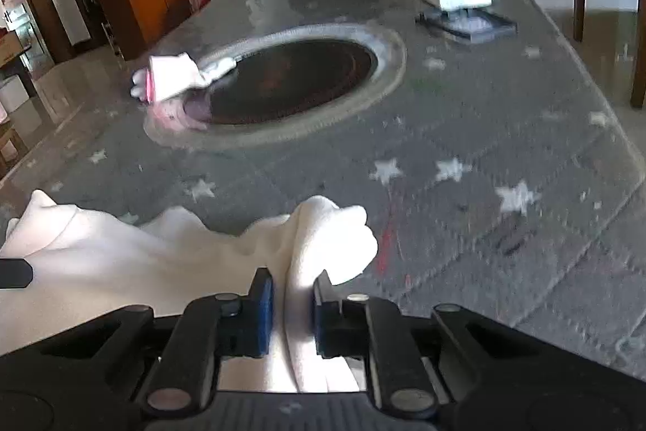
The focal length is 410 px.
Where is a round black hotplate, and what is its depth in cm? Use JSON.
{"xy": [273, 84], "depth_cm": 46.8}
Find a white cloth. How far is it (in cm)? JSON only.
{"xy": [94, 264], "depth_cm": 21.8}
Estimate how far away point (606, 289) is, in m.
0.165
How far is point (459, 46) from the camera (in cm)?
42.4
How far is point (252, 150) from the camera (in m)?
0.360
